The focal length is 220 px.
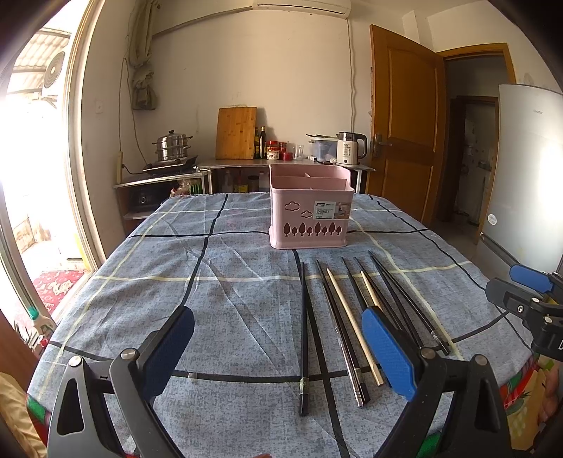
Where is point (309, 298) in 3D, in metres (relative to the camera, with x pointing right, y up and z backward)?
(0.039, -0.067, -0.274)

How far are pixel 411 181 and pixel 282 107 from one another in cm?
121.8

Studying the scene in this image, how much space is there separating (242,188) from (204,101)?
0.827 metres

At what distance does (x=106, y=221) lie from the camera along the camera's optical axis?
1137 millimetres

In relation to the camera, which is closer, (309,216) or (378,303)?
(378,303)

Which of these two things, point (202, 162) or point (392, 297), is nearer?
point (392, 297)

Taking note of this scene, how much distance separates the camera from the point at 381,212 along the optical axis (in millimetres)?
580

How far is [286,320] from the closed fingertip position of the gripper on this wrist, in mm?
122

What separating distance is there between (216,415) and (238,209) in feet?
1.629

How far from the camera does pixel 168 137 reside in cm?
122.6

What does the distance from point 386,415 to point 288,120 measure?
1.836 meters

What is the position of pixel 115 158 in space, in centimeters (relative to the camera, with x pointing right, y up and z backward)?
(-115.9, 62.6, -110.8)

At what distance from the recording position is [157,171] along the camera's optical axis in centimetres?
122.0

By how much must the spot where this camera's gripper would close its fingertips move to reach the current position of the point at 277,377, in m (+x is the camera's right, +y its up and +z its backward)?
(-0.001, -0.087, -0.045)

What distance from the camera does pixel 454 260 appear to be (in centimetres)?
34.3

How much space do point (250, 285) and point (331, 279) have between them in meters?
0.117

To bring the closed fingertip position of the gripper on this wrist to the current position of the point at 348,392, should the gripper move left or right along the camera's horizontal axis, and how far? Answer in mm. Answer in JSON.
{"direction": "right", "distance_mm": 64}

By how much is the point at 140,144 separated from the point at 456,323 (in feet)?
6.857

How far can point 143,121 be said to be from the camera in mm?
1361

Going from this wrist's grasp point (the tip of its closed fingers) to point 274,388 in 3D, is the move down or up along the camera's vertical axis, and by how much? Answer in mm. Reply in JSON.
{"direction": "down", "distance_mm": 92}

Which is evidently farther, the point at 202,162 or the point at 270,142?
the point at 270,142

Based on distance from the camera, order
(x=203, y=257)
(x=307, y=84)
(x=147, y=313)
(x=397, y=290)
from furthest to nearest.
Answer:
(x=307, y=84)
(x=203, y=257)
(x=397, y=290)
(x=147, y=313)

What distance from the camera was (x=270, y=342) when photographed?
21.2cm

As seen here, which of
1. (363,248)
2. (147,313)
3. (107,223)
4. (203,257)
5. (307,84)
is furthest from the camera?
(307,84)

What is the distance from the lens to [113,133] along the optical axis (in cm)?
102.0

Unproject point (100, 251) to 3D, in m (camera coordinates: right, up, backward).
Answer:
(-1.220, -0.030, -1.106)

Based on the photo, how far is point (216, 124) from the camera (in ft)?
4.939
